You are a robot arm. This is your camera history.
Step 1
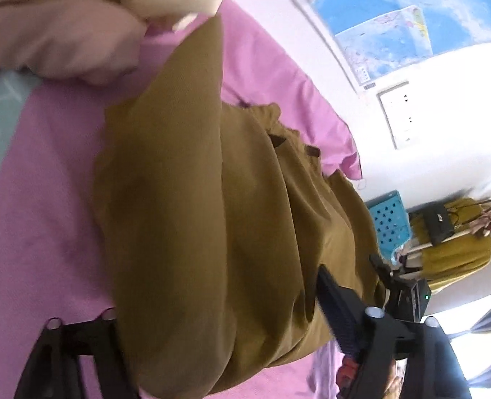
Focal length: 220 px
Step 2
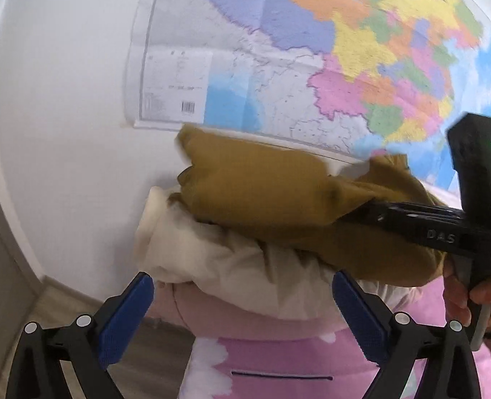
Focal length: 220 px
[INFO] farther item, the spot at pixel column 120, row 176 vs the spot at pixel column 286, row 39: spot at pixel column 120, row 176
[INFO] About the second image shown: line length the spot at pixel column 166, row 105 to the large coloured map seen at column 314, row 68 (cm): 26.4
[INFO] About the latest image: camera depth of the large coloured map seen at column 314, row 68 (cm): 31.0
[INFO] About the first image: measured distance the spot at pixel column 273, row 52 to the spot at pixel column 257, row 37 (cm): 3.7
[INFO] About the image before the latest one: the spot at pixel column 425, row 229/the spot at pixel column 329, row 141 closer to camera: spot at pixel column 329, row 141
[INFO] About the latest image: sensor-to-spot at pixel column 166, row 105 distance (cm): 35.9
